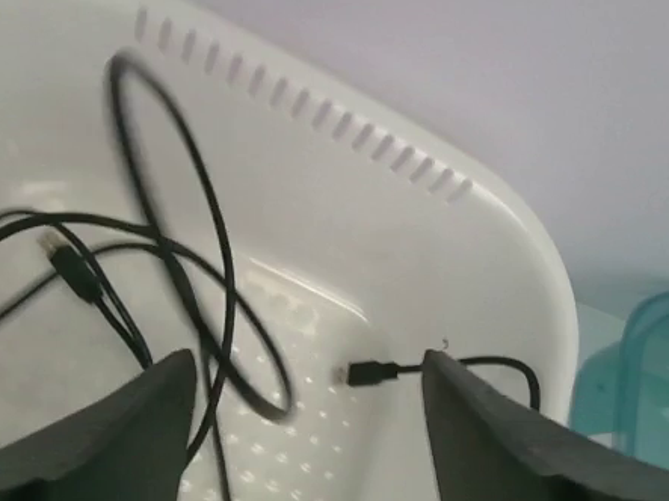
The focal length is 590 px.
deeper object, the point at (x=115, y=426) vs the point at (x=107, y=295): the point at (x=107, y=295)
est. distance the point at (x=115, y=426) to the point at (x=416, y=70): 277 mm
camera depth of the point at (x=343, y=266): 404 mm
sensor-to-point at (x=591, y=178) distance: 370 mm
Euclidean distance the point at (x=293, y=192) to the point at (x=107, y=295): 134 mm
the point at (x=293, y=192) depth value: 364 mm
